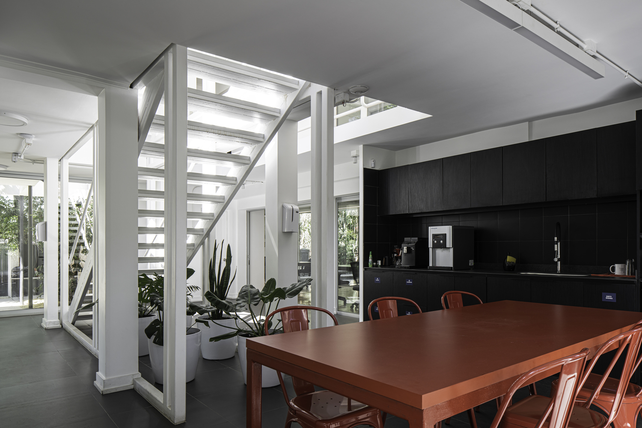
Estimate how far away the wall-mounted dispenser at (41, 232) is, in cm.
638.4
